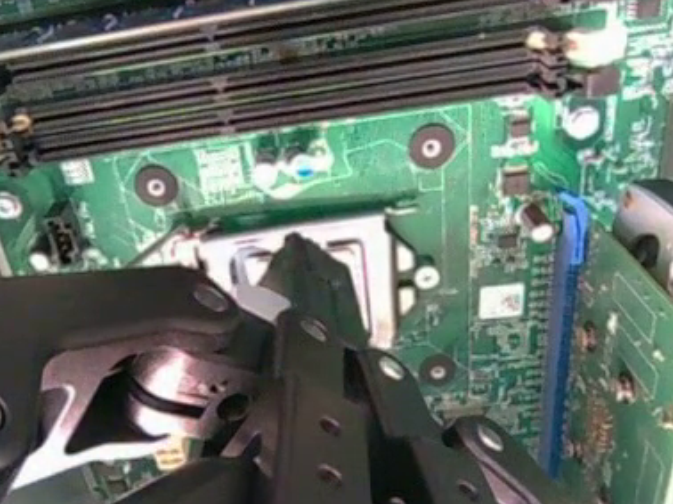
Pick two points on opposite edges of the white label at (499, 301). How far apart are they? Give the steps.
Physical span ≈ 1.3 cm
Edges: (479, 301), (524, 301)
Span in pixels = 524 - 479 = 45 px
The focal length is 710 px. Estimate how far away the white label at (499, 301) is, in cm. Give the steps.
Depth = focal length × physical span / span in pixels = 710 × 1.3 / 45 = 20.5 cm
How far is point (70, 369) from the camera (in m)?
0.094
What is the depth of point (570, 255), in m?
0.189
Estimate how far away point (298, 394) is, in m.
0.099
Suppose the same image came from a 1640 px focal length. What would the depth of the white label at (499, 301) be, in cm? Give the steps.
Depth = focal length × physical span / span in pixels = 1640 × 1.3 / 45 = 47.4 cm
